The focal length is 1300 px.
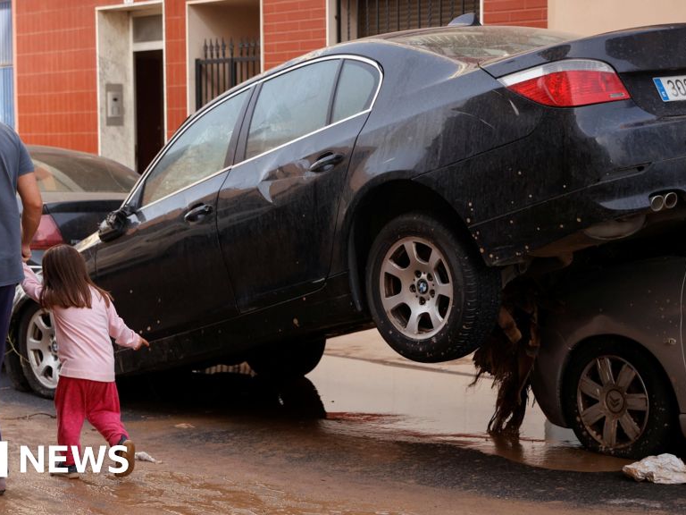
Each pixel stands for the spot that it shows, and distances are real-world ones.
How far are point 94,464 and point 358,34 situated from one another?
32.4 feet

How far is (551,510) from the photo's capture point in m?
5.21

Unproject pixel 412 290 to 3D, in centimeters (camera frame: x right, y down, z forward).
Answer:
(31, 15, 585)

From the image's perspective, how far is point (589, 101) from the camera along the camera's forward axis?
17.5 feet

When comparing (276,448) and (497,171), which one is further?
(276,448)

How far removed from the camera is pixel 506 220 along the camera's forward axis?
5486 millimetres

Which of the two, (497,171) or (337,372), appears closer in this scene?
(497,171)

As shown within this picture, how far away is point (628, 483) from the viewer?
5577 millimetres

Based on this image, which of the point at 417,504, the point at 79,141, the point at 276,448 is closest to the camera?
the point at 417,504

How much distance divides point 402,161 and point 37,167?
172 inches

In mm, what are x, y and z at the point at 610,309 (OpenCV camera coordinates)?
(1218, 238, 5925)

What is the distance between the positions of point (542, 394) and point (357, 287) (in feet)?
3.45

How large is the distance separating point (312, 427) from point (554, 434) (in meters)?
1.34

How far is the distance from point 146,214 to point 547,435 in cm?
253

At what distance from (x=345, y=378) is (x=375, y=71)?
10.6 ft

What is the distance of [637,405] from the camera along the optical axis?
19.3 ft

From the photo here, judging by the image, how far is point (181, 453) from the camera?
6483mm

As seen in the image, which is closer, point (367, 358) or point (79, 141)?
point (367, 358)

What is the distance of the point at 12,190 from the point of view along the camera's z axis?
5196 millimetres

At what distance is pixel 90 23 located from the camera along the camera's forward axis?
18.0 meters

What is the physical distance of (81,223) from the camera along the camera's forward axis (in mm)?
8634

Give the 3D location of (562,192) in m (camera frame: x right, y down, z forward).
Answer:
(0.90, -0.26, 5.32)

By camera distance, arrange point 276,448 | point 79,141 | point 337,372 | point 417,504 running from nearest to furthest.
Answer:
point 417,504 → point 276,448 → point 337,372 → point 79,141
